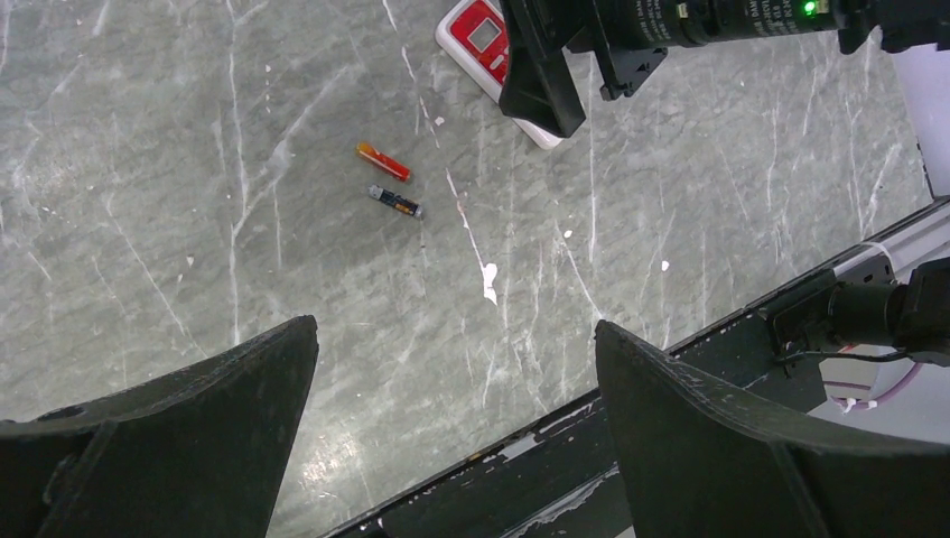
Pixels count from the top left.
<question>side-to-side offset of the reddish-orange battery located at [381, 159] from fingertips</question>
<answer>left: 2.5 in</answer>
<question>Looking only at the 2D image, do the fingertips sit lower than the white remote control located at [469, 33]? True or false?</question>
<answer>true</answer>
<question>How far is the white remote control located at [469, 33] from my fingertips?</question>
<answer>approx. 12.0 in</answer>
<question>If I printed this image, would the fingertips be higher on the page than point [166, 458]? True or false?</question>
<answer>true</answer>
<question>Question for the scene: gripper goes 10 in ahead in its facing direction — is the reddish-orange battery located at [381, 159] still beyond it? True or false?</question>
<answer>false</answer>
